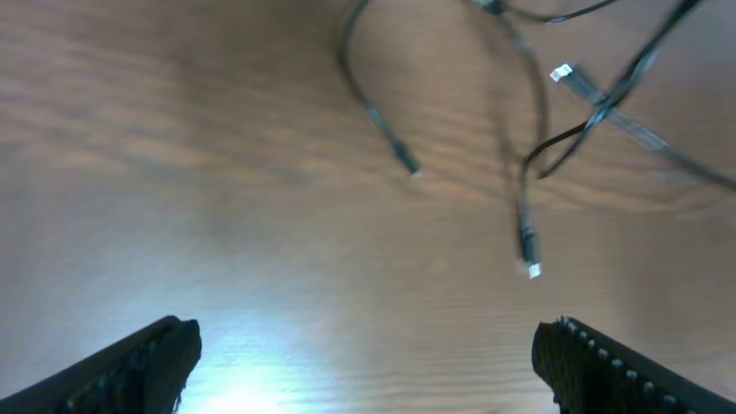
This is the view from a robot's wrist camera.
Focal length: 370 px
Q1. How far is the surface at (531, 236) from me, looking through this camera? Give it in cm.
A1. About 33.7 cm from the camera.

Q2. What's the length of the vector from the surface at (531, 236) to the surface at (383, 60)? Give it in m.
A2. The distance is about 0.201 m.

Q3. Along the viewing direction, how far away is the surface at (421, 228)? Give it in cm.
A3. It's 29.4 cm away.

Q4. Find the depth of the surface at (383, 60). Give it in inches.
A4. It's 11.0 in away.

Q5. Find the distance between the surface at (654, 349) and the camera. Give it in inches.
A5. Looks like 16.0 in.

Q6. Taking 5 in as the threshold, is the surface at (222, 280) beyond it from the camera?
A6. Yes

